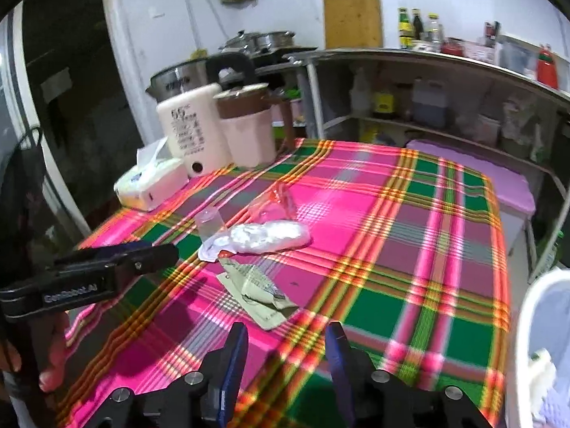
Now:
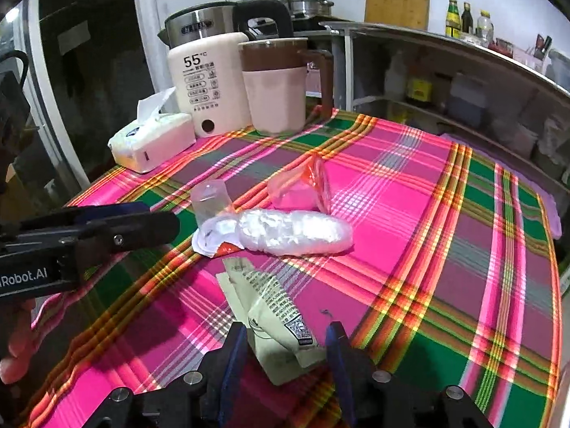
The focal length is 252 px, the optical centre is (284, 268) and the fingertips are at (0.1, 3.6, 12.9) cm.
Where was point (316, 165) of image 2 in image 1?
[280, 187]
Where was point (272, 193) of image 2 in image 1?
[253, 214]
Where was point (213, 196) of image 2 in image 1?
[211, 218]
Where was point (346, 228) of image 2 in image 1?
[304, 227]
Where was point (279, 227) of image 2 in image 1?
[257, 233]
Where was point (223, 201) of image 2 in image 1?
[219, 223]
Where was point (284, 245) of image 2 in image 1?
[263, 245]
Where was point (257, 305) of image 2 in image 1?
[247, 286]
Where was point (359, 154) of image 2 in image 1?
[319, 174]
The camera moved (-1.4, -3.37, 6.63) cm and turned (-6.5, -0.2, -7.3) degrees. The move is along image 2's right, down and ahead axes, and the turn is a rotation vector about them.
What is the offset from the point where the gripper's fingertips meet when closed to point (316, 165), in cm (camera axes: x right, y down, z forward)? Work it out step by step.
Match in image 1: (280, 187)
Lens distortion: too large to triangulate
Depth by eye ≈ 16.6 cm
Right of the camera ≈ 2.3 cm
Down from the camera ≈ -7.2 cm
Offset = (right, down, depth) - fingertips = (2.3, -7.2, 16.6) - (0.1, 3.6, 12.9) = (2.2, -10.8, 3.7) cm
Is that point where the fingertips would close? no
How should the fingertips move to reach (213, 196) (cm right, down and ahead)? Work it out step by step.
Match in image 1: (211, 218)
Lens distortion: too large to triangulate
Depth by eye ≈ 15.5 cm
Right of the camera ≈ -4.6 cm
Down from the camera ≈ -4.7 cm
Offset = (right, down, depth) - fingertips = (-4.6, -4.7, 15.5) - (0.1, 3.6, 12.9) = (-4.7, -8.3, 2.6) cm
Is that point where the fingertips would close? no
